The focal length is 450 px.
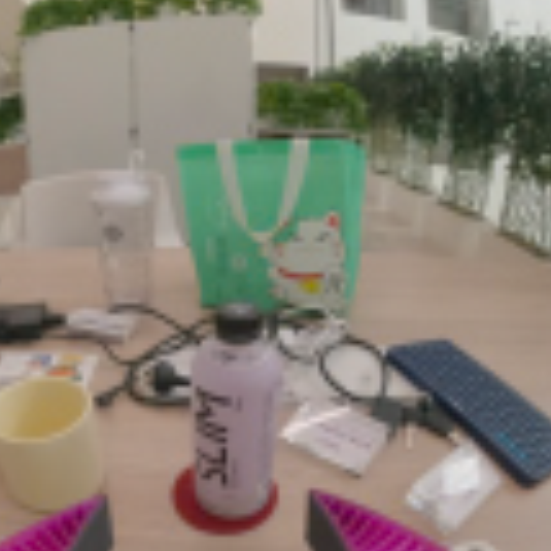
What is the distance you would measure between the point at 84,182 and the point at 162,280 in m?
0.461

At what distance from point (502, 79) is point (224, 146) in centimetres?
299.4

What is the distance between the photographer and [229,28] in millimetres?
2555

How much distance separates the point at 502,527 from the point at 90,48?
3.069m

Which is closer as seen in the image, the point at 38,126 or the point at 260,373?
the point at 260,373

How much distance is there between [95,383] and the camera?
1.598 feet

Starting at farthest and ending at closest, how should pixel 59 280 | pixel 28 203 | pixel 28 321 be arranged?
pixel 28 203, pixel 59 280, pixel 28 321

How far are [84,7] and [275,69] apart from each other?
3244mm

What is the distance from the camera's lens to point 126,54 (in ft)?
8.263

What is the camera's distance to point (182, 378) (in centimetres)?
48.3

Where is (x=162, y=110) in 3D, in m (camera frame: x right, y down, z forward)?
(-0.681, -1.063, 2.662)

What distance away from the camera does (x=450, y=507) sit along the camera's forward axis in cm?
33.2

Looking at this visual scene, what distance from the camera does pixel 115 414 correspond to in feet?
1.442

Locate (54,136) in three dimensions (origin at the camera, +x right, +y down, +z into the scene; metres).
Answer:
(-1.415, -0.962, 2.618)

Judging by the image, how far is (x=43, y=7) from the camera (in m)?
2.335

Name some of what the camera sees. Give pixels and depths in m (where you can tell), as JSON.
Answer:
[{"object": "black keyboard", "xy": [481, 404], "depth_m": 0.478}, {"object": "bottle", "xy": [239, 409], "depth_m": 0.291}, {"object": "green tote bag", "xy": [285, 208], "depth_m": 0.621}, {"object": "red coaster", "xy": [229, 522], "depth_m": 0.319}, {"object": "yellow mug", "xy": [38, 440]}]

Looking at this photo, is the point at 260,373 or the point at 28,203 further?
the point at 28,203

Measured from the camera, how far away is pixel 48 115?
8.438ft
